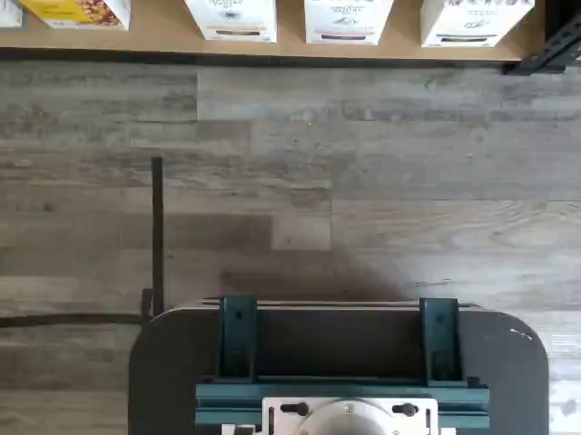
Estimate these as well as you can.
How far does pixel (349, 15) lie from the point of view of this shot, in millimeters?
787mm
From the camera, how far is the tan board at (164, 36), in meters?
0.929m
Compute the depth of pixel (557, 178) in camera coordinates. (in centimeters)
98.2cm
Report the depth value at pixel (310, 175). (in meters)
0.992m
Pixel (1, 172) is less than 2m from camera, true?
Yes
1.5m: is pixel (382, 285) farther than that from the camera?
No
